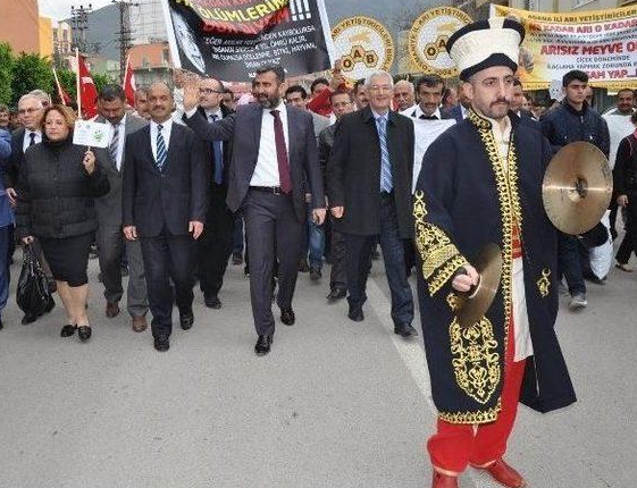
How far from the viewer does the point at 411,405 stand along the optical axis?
3891mm

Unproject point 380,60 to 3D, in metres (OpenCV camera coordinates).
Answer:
(0.92, -2.71, 10.10)

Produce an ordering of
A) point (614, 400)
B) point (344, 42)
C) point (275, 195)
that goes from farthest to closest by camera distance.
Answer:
1. point (344, 42)
2. point (275, 195)
3. point (614, 400)

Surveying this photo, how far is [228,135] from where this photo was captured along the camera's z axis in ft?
16.7

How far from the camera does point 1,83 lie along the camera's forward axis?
27.2 meters

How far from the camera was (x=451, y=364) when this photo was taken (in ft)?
9.12

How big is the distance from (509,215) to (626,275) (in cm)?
490

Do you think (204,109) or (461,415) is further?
(204,109)

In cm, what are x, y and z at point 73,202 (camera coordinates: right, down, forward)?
(-185, -31, 517)

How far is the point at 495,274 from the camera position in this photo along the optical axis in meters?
2.39

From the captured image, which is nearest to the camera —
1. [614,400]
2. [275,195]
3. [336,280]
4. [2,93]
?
[614,400]

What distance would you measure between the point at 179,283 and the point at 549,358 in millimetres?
3227

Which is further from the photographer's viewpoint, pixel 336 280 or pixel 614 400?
pixel 336 280

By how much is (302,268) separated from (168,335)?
2.61m

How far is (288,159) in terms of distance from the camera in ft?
16.6

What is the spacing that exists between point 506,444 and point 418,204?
144cm

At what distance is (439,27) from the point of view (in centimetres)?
959

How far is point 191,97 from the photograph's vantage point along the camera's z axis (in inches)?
196

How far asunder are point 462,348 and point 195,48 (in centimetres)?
443

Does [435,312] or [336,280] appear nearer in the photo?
[435,312]

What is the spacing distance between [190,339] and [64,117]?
1.93 meters

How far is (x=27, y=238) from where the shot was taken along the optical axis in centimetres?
528

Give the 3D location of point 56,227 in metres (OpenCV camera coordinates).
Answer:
(-1.97, -0.12, 5.14)
